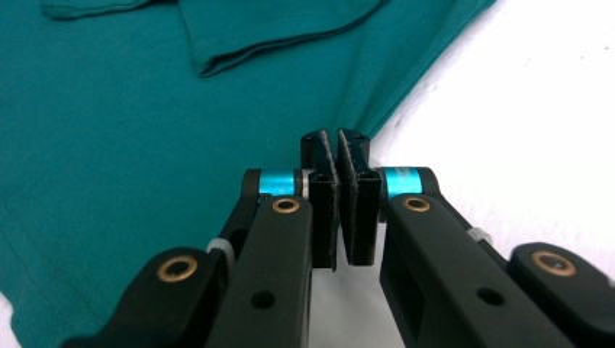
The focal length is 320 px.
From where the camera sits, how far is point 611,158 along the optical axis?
10.5 cm

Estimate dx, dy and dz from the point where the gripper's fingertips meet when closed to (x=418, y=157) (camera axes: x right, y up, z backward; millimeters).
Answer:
(33, 13, -5)

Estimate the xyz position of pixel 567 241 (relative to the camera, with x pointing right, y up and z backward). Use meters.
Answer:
(0.079, -0.021, -0.095)

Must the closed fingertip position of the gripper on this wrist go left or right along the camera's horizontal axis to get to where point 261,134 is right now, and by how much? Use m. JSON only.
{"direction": "left", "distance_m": 0.031}

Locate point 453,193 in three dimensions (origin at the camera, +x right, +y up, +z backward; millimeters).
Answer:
(50, -7, -109)

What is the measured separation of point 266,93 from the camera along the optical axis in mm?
169

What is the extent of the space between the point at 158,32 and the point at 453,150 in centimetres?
20.0

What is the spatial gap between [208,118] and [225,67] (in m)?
0.036

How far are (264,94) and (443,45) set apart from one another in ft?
0.291

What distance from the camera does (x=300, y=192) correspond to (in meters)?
0.087

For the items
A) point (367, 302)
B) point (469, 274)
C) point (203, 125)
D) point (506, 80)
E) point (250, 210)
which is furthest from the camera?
point (203, 125)

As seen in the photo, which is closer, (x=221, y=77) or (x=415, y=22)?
(x=415, y=22)

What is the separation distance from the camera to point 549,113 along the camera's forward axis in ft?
0.383

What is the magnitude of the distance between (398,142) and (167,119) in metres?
0.122

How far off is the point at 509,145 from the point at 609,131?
0.108 feet

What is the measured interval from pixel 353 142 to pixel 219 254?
2.00 inches

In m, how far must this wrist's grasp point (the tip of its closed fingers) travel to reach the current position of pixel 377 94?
0.043

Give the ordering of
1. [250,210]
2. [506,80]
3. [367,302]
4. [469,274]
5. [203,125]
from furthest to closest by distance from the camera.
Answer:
[203,125] > [506,80] > [367,302] > [250,210] > [469,274]

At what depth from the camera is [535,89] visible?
12.3cm

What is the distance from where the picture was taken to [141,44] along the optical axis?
20.8 cm

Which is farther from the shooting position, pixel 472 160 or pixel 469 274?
pixel 472 160

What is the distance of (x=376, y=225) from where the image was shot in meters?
0.084

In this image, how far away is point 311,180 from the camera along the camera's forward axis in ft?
0.281

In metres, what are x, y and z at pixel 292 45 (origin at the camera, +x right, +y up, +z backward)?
(-0.009, 0.073, -0.181)

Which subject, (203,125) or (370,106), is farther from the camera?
(203,125)

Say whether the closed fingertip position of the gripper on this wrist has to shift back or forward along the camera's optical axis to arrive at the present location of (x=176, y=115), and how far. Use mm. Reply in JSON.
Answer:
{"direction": "forward", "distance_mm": 58}

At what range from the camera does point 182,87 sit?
182 millimetres
